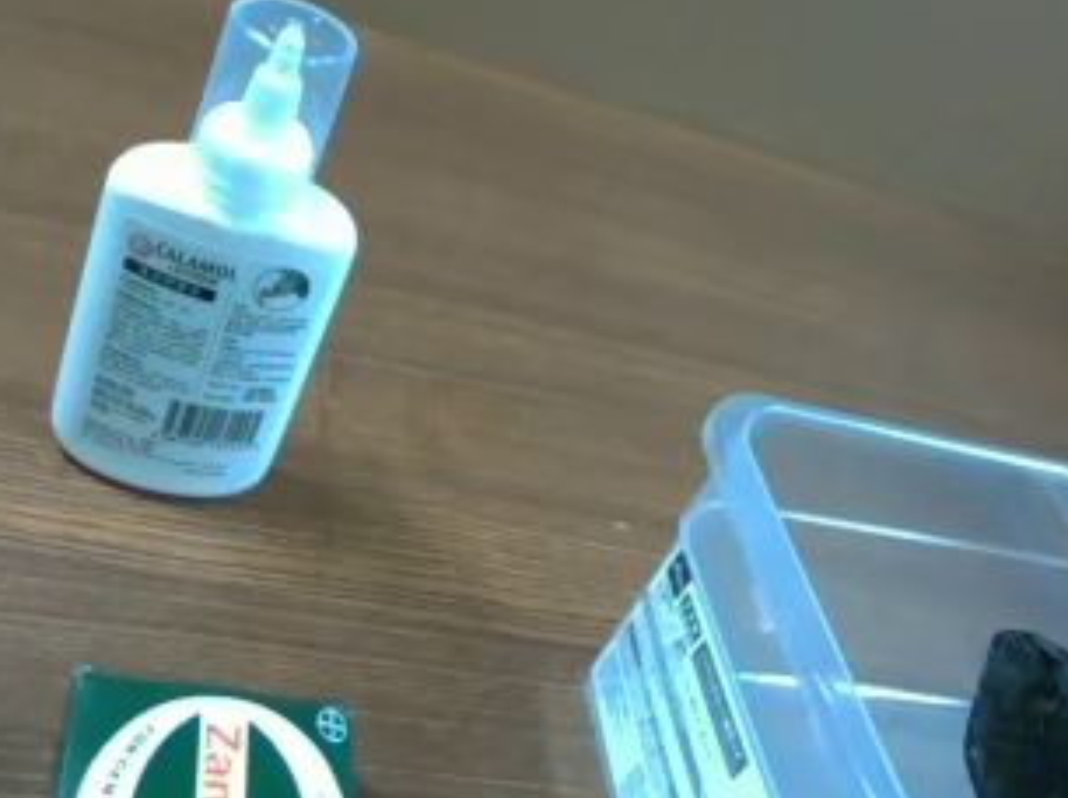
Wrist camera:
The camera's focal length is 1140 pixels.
Which horizontal direction should the green Zam-Buk box at [204, 792] be moved so that it is in the centre of the image, not off to one side?

right

Would the small white bottle turn out narrow enough for fingers spreading to 10 cm?

yes

In which direction, left or right, would the small white bottle need to slide to be horizontally centred in this wrist-camera image?

right

